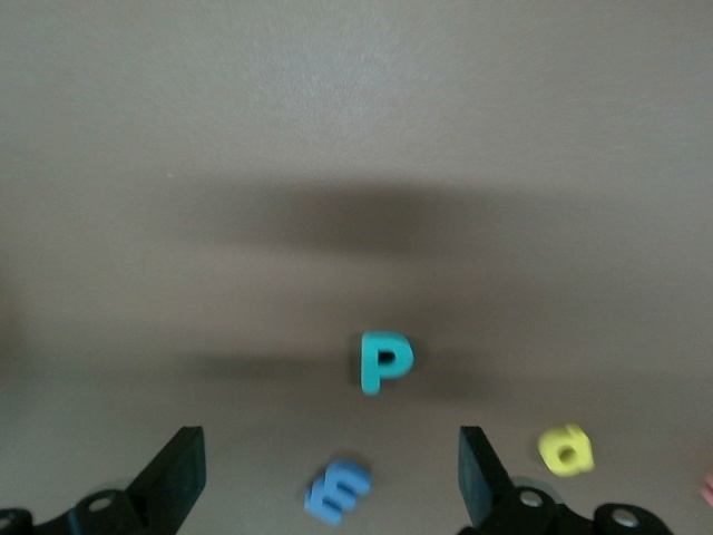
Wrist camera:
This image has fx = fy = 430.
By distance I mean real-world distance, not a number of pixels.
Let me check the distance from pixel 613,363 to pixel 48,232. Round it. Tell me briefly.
It's about 12 inches.

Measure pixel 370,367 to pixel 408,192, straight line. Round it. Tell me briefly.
Roughly 4 inches.

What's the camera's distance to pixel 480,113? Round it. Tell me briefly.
8 inches.

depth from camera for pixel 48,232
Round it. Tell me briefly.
Pixel 48,232 sits about 8 inches away.

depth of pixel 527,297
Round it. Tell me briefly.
Approximately 9 inches.

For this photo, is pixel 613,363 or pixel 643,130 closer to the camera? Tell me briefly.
I'd say pixel 643,130.

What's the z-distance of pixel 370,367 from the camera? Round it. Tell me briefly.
Somewhere near 9 inches.

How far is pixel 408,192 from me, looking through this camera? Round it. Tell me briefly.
Depth: 8 inches.

